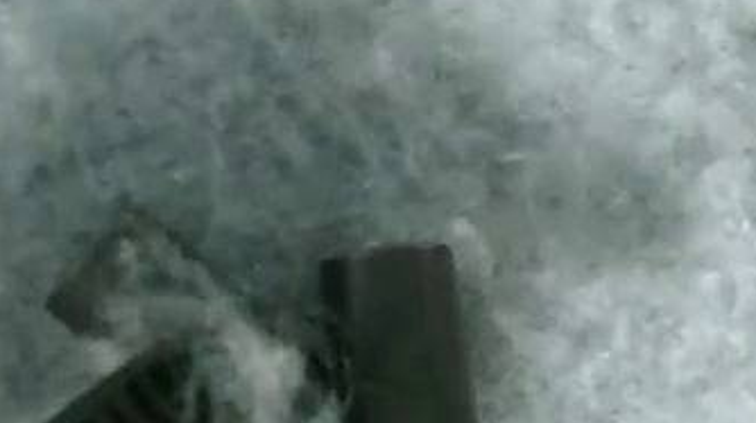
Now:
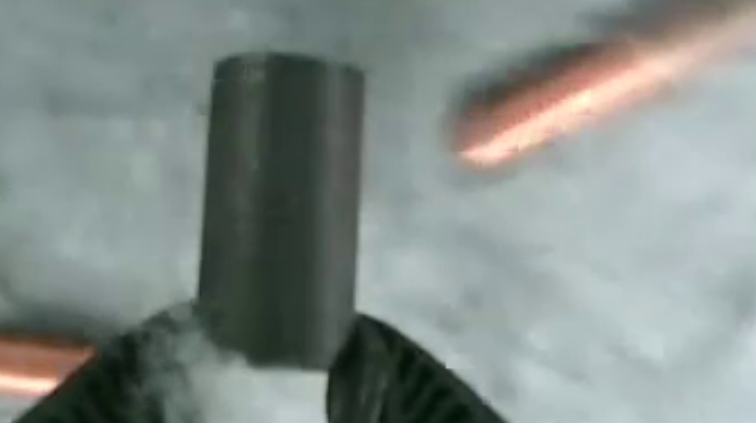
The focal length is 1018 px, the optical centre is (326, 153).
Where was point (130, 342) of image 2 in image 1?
on the gripper
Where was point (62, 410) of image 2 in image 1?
on the gripper
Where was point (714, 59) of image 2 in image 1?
out of view
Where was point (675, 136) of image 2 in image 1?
out of view
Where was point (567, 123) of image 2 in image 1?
out of view
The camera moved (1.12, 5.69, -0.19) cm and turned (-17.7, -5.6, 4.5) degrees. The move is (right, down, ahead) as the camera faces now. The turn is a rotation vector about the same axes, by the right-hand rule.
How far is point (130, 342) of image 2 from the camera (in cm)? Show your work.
In image 1: it moves with the camera, so can't triangulate
Depth ≈ 11.3 cm
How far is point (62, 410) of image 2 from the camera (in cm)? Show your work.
In image 1: it moves with the camera, so can't triangulate
Depth ≈ 10.0 cm
